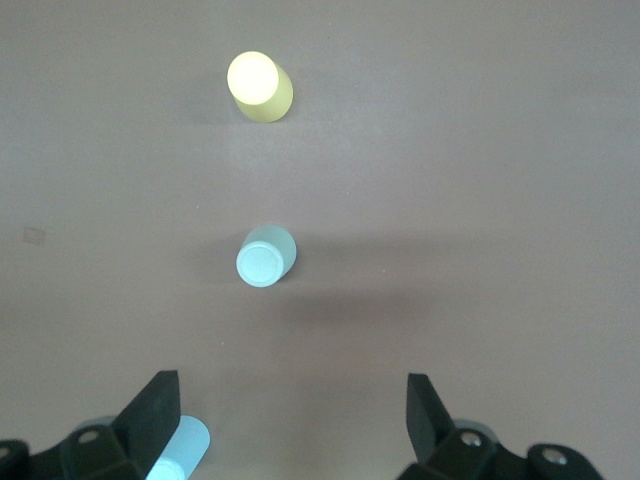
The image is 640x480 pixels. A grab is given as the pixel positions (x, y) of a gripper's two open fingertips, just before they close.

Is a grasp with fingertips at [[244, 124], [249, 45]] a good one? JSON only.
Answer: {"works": true}

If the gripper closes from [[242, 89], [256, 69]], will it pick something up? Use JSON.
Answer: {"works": false, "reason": "too_narrow"}

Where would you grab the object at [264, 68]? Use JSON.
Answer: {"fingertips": [[234, 110], [288, 67]]}

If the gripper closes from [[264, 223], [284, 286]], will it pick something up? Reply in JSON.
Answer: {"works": true}

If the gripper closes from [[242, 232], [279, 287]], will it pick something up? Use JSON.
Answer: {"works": true}

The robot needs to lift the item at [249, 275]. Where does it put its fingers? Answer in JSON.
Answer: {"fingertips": [[241, 236], [292, 274]]}

